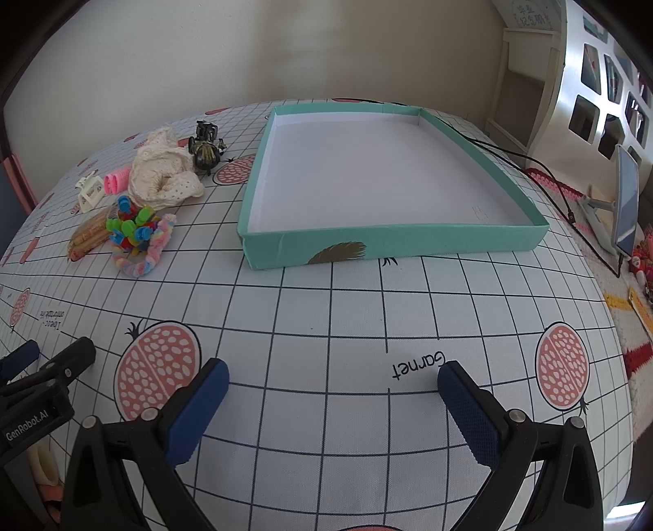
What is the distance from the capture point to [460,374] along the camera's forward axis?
0.089 metres

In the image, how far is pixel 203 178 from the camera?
228 mm

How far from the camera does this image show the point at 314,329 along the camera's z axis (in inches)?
5.10

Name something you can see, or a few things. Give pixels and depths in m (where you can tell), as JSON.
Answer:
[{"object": "teal box", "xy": [384, 245], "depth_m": 0.144}, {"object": "stand", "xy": [596, 222]}, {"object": "cable", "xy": [571, 218]}, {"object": "tablecloth", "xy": [327, 327], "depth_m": 0.130}, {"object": "dark clip", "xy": [206, 149], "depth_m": 0.205}]

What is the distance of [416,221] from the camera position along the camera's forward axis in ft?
0.580

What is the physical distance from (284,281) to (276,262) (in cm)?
1.2

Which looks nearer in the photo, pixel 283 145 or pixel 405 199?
pixel 405 199

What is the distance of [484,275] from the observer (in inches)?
5.92

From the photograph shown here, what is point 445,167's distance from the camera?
0.235 m

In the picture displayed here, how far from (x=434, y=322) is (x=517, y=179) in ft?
0.932

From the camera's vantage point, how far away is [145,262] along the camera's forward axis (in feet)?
0.485

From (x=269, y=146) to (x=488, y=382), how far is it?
297mm

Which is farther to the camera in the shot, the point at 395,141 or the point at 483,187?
the point at 395,141

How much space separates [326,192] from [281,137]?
14.9cm

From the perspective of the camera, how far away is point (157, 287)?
0.145m

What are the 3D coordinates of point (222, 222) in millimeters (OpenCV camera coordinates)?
(-86, -52, 182)

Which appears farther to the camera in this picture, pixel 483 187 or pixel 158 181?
pixel 483 187

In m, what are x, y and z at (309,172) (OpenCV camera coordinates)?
(-0.020, -0.108, 0.217)
